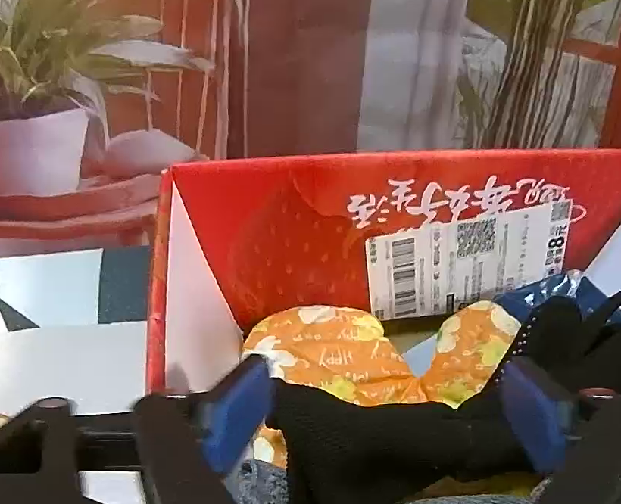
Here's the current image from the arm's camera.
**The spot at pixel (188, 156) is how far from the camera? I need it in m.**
0.517 m

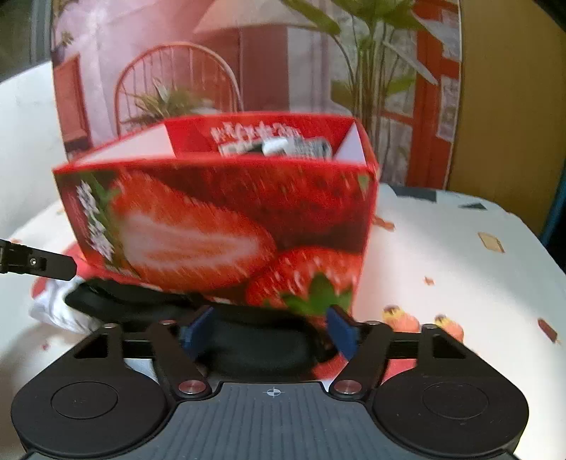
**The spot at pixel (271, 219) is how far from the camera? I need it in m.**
0.172 m

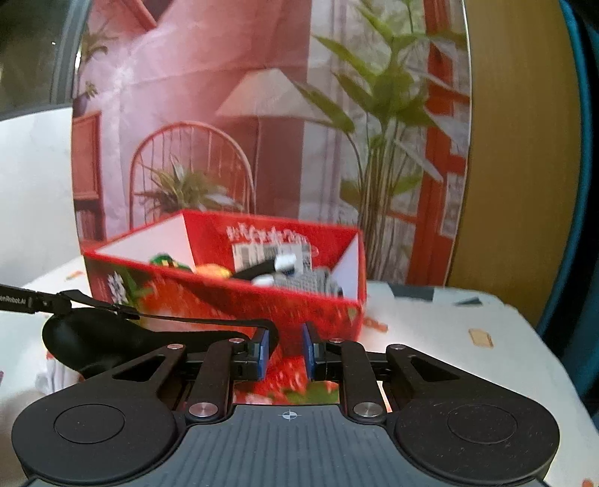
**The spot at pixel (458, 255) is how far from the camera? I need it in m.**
0.616 m

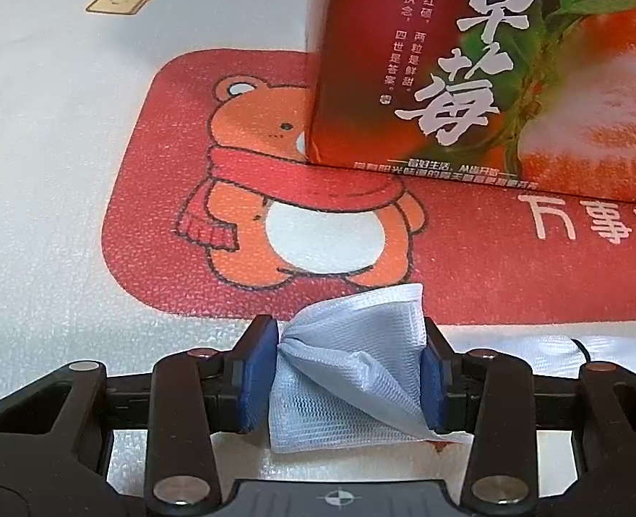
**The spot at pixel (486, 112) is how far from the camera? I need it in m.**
0.202 m

